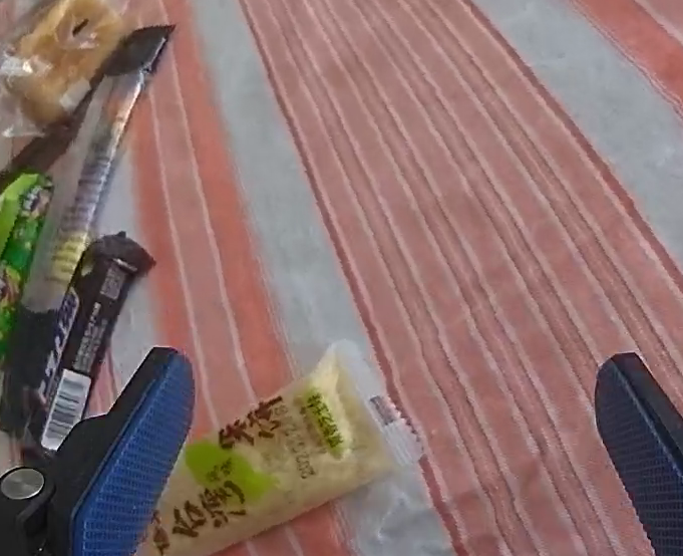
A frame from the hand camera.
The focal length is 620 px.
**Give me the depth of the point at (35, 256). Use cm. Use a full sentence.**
Along the camera's viewing axis, the point at (35, 256) is 27.7 cm out.

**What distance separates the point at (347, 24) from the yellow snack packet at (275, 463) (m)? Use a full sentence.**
The direct distance between the point at (347, 24) and the yellow snack packet at (275, 463) works out to 0.173 m.

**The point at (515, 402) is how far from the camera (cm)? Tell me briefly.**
The depth of the point at (515, 402) is 15.7 cm.

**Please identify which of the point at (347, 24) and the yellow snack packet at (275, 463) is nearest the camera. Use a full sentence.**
Depth-wise, of the point at (347, 24) and the yellow snack packet at (275, 463), the nearer is the yellow snack packet at (275, 463).

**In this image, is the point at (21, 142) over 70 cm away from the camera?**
No

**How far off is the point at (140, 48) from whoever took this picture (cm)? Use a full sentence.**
Looking through the camera, the point at (140, 48) is about 30.8 cm away.

